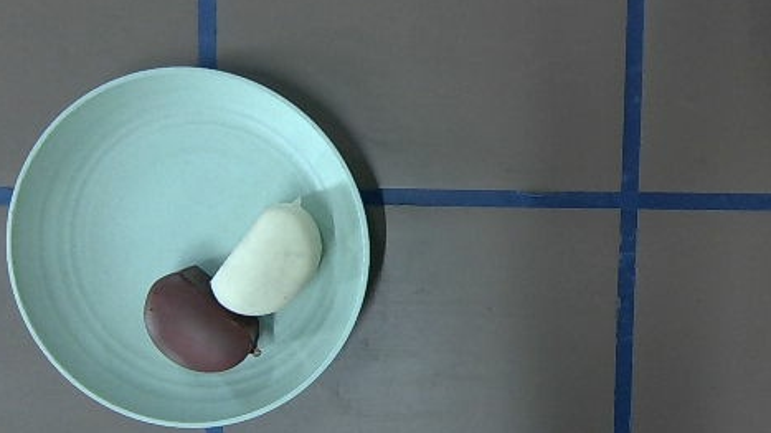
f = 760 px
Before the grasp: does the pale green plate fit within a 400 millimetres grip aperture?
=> yep
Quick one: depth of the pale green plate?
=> Somewhere near 441 millimetres.
